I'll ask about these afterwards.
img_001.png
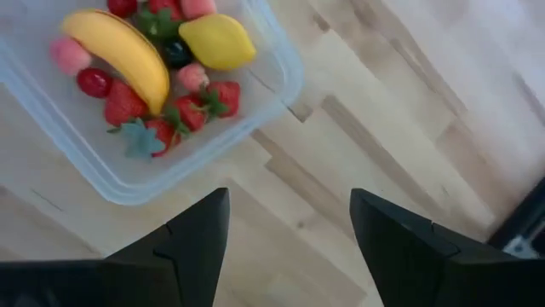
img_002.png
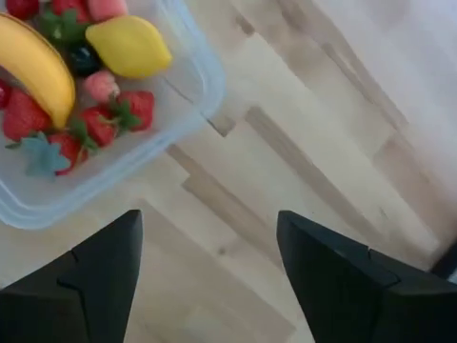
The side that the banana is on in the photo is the left.
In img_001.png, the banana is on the left.
